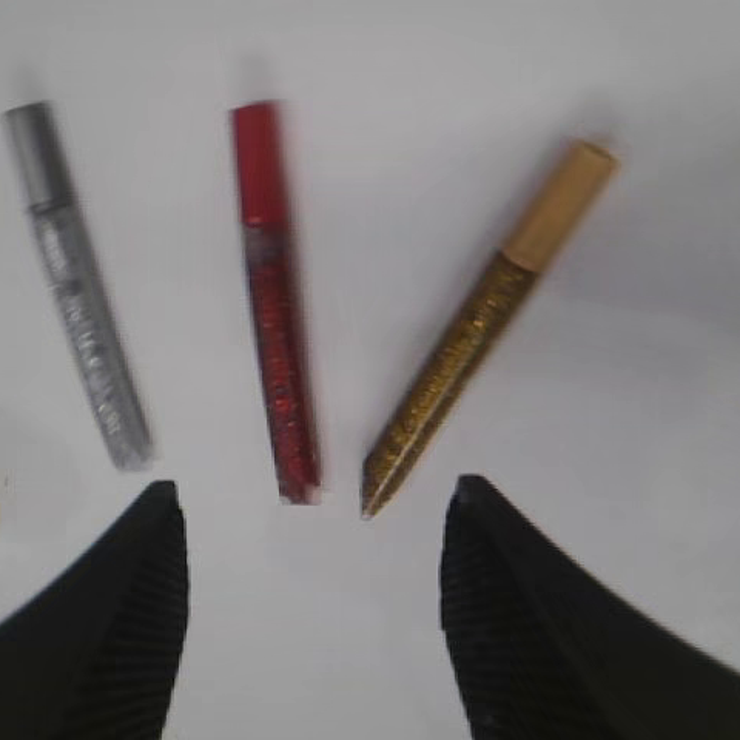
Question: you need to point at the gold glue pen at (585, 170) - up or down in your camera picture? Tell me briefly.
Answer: Up.

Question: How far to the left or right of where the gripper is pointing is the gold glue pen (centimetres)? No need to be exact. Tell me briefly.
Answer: Something like 7 cm to the right.

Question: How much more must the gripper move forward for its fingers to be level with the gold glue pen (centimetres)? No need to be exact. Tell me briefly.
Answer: Approx. 9 cm.

